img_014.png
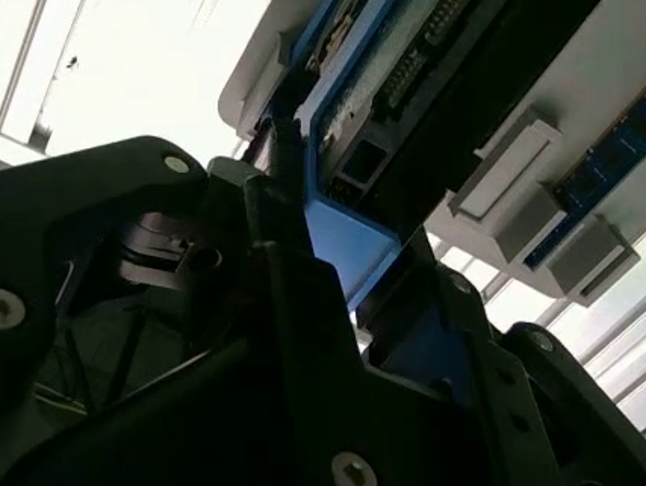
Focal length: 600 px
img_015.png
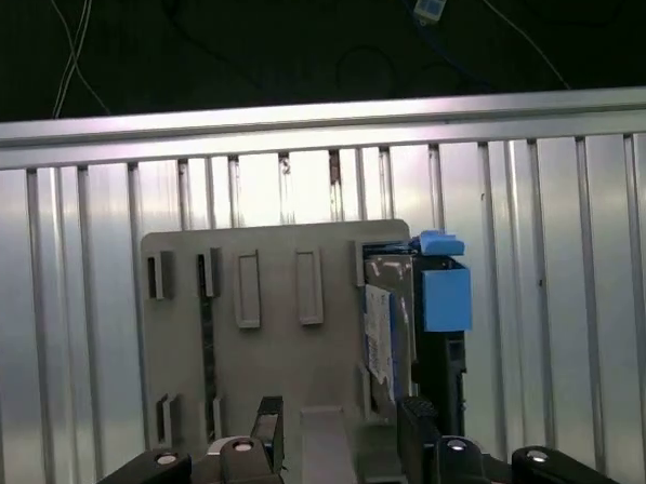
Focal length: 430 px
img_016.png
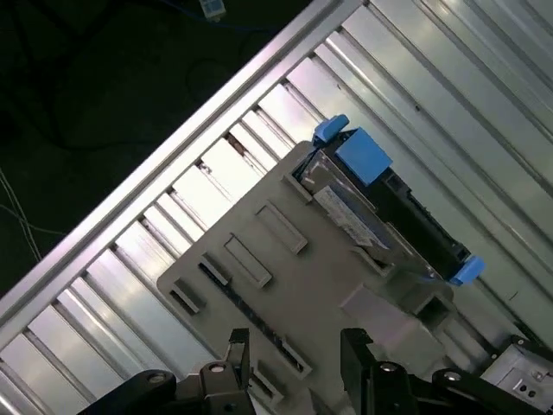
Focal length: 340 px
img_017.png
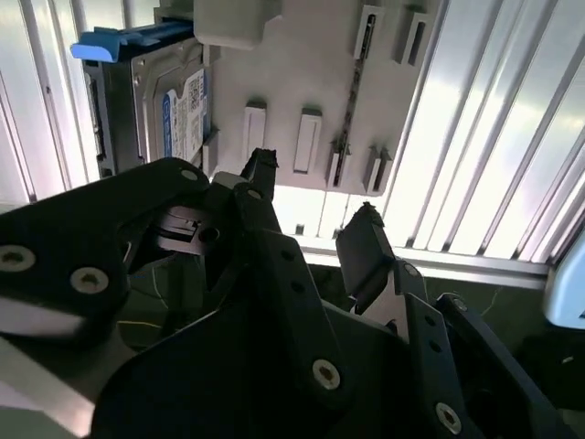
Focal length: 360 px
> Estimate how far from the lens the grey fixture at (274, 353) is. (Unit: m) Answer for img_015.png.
Approx. 0.33 m
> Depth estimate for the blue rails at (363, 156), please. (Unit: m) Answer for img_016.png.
Approx. 0.19 m
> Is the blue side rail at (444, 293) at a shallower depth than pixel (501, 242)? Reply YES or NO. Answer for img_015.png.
YES
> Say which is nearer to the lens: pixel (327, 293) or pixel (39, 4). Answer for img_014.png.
Pixel (327, 293)
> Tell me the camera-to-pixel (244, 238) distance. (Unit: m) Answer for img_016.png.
Approx. 0.33 m
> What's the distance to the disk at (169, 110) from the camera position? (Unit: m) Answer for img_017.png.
Approx. 0.21 m
